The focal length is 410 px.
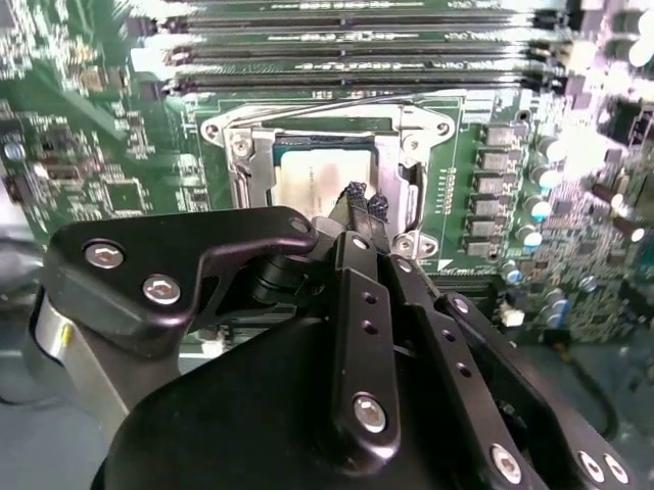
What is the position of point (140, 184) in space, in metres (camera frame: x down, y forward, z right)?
(-0.026, 0.180, -0.082)

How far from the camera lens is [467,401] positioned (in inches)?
2.88

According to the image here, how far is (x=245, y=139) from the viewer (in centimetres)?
16.3

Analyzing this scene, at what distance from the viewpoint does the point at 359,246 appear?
0.12m

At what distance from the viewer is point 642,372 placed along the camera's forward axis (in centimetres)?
17.6

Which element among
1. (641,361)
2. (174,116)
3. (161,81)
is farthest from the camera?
(641,361)

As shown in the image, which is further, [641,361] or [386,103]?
[641,361]

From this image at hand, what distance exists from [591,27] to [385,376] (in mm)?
133

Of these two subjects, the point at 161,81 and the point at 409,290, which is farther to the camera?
the point at 161,81

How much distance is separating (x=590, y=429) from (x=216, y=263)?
89 mm

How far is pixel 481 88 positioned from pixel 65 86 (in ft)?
0.54

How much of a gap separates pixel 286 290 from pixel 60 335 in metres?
0.05

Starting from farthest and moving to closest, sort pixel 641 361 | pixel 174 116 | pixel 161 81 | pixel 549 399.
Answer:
pixel 641 361, pixel 174 116, pixel 161 81, pixel 549 399

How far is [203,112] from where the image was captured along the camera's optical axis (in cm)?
16.3

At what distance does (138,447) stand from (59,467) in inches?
6.36

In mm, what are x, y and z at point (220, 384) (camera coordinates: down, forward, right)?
(22, 64, -17)

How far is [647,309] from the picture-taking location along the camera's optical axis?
184 millimetres

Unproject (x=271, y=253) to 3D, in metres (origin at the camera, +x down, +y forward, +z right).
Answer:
(0.003, 0.104, -0.014)

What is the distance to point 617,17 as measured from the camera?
14.4 centimetres

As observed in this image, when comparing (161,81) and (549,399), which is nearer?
(549,399)

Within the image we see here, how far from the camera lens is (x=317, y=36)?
14.6cm

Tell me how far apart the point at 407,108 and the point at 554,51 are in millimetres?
53

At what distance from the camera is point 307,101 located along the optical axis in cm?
15.9
